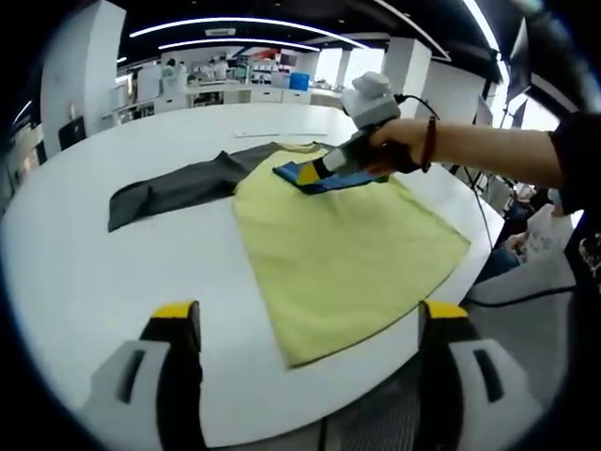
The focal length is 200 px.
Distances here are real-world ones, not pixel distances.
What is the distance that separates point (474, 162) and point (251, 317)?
296 millimetres

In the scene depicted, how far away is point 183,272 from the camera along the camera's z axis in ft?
0.575

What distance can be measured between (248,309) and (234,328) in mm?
23

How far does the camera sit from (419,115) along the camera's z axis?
3.809m

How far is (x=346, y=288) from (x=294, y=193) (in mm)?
175

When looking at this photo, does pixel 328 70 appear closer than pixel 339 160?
No

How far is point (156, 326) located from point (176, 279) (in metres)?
0.119

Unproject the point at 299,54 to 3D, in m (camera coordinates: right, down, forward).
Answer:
(-0.288, -5.156, 4.478)

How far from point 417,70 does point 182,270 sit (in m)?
5.002

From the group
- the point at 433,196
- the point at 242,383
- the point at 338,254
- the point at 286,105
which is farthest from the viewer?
the point at 286,105

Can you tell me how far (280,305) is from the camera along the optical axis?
0.173m

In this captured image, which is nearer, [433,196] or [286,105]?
[433,196]

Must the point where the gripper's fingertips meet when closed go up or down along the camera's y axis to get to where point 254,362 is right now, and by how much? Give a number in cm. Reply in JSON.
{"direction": "down", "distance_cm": 6.4}

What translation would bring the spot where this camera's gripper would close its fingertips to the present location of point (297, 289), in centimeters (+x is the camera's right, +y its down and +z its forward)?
(-0.9, 1.7, 6.5)

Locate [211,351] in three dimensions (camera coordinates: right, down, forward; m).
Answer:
(-0.081, 0.108, 0.125)

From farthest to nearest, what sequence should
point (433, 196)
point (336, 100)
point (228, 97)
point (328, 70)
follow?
1. point (328, 70)
2. point (228, 97)
3. point (336, 100)
4. point (433, 196)

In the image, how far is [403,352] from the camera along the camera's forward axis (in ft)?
0.482

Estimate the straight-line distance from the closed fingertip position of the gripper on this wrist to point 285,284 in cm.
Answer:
7.1

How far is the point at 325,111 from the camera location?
1042 millimetres

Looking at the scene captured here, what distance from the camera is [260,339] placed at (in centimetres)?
14.4

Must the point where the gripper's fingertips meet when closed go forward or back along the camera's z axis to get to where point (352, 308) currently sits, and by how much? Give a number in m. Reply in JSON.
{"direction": "forward", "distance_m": 0.057}

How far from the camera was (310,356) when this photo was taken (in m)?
0.140

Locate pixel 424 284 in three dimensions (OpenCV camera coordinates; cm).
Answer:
(15.1, 8.1, 21.6)

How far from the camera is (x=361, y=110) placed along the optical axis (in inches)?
8.42

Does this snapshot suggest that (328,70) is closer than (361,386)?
No

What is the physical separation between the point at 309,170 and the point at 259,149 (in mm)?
205

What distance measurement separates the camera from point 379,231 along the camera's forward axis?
28.1cm
